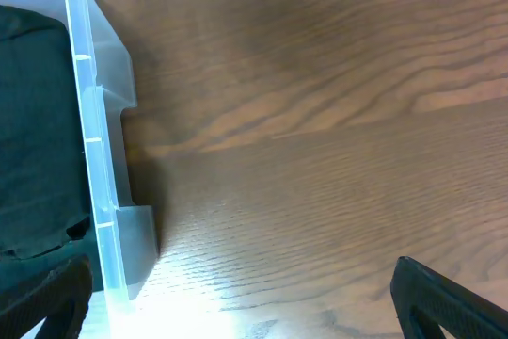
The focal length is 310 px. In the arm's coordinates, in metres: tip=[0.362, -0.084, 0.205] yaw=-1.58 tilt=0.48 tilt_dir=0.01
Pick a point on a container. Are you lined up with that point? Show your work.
Container: at (104, 88)
Spot straight below the gripper: (243, 214)
Error right in the image ~ -0.093 m
Error up in the image ~ 0.093 m
Image right, in the arm's axes = (cos(yaw), sin(yaw)) = (cos(-1.58), sin(-1.58)) = (-0.009, -1.000)
Image up, in the arm's axes = (-sin(yaw), cos(yaw)) = (1.000, -0.009)
Move = error right * image right + error up * image up = -0.093 * (-0.009, -1.000) + 0.093 * (1.000, -0.009) = (0.094, 0.092) m
Target = tip + move = (0.362, -0.084) + (0.094, 0.092) = (0.456, 0.008) m
Distance to move = sqrt(0.094**2 + 0.092**2) = 0.132 m
Lined up (within 0.02 m)? 0.132 >= 0.02, so no
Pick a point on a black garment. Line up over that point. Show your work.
Black garment: at (16, 188)
Spot straight below the gripper: (243, 214)
Error right in the image ~ -0.177 m
Error up in the image ~ 0.025 m
Image right, in the arm's axes = (cos(yaw), sin(yaw)) = (cos(-1.58), sin(-1.58)) = (-0.009, -1.000)
Image up, in the arm's axes = (-sin(yaw), cos(yaw)) = (1.000, -0.009)
Move = error right * image right + error up * image up = -0.177 * (-0.009, -1.000) + 0.025 * (1.000, -0.009) = (0.027, 0.177) m
Target = tip + move = (0.362, -0.084) + (0.027, 0.177) = (0.389, 0.093) m
Distance to move = sqrt(0.027**2 + 0.177**2) = 0.179 m
Lined up to begin with (within 0.02 m)? 0.179 >= 0.02, so no
